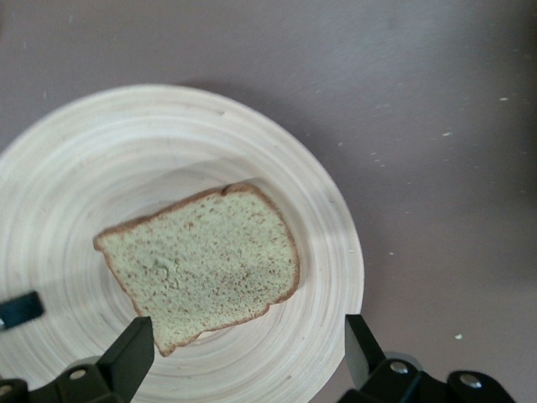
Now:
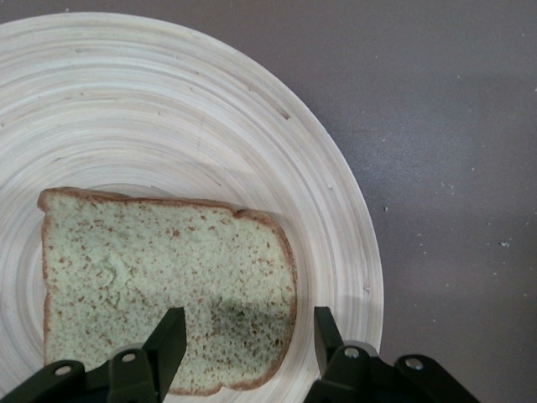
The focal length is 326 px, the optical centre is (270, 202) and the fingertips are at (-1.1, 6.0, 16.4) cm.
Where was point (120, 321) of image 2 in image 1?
[185, 295]
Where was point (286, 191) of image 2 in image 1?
[248, 161]
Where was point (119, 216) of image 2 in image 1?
[149, 231]
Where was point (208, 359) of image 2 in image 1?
[252, 292]
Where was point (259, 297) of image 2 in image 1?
[264, 239]
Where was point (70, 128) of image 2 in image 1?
[86, 190]
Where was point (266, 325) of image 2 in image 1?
[277, 254]
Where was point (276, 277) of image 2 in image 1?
[268, 221]
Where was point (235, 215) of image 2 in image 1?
[222, 194]
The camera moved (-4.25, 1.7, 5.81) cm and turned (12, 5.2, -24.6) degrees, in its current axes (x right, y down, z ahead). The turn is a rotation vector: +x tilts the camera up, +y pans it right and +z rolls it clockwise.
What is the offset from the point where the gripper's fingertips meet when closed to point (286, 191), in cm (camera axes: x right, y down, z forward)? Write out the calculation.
Same point in image 1: (248, 161)
Lens distortion: small
Without the rotation = (248, 161) rotated by (-12, -5.2, 24.6) degrees = (224, 216)
Parallax in x = 224 - 286 = -62 px
Pixels from centre = 224 - 270 = -46 px
Depth = (focal length * move right - pixels from centre * move ahead) / parallax = (326 * (-4.25) - (-46) * 5.81) / (-62) = (-1385.5 - (-267.26)) / (-62) = -1118.24 / (-62) = 18.0 cm
Right of the camera = (x - centre x) * depth / focal length = (286 - 270) * 18.0 / 326 = 0.9 cm
Down from the camera = (y - centre y) * depth / focal length = (191 - 202) * 18.0 / 326 = -0.6 cm
Offset = (right, down, depth) - fingertips = (0.9, -0.6, 18.0) - (-1.1, 6.0, 16.4) = (2.0, -6.6, 1.6) cm
Is that point where the fingertips would close? no
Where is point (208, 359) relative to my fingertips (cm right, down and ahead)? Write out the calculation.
Same point in image 1: (252, 292)
Lens distortion: small
Without the rotation = (252, 292) rotated by (-12, -5.2, 24.6) degrees = (165, 347)
Parallax in x = 165 - 208 = -43 px
Pixels from centre = 165 - 270 = -105 px
Depth = (focal length * move right - pixels from centre * move ahead) / parallax = (326 * (-4.25) - (-105) * 5.81) / (-43) = (-1385.5 - (-610.05)) / (-43) = -775.45 / (-43) = 18.0 cm
Right of the camera = (x - centre x) * depth / focal length = (208 - 270) * 18.0 / 326 = -3.4 cm
Down from the camera = (y - centre y) * depth / focal length = (359 - 202) * 18.0 / 326 = 8.7 cm
Offset = (right, down, depth) - fingertips = (-3.4, 8.7, 18.0) - (-1.1, 6.0, 16.4) = (-2.3, 2.7, 1.6) cm
Is that point where the fingertips would close? no
